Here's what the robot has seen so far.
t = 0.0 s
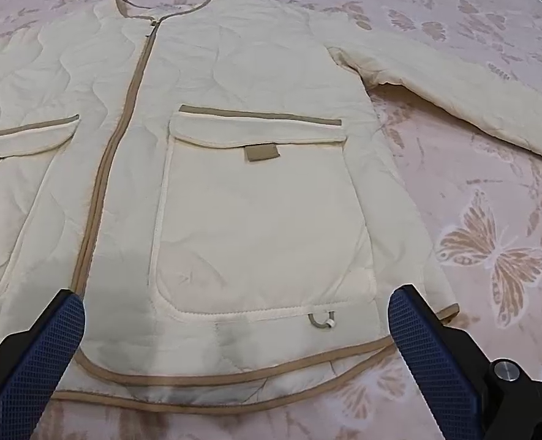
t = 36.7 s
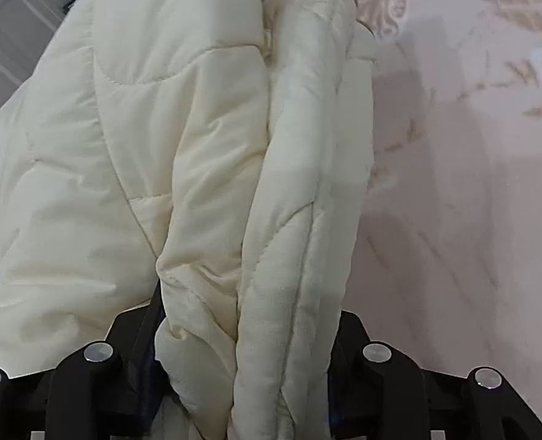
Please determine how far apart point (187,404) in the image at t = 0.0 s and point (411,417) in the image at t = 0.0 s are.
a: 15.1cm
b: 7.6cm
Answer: a
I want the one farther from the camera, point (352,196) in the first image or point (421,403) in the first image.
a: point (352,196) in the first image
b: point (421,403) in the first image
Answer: a
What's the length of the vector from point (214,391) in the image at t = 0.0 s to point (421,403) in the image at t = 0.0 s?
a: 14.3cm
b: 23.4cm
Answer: a
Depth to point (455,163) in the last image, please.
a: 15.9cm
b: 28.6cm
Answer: a
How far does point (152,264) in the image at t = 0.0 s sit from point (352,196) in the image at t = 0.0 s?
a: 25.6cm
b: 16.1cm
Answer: b
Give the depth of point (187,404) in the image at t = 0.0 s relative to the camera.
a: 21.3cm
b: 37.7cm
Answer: a
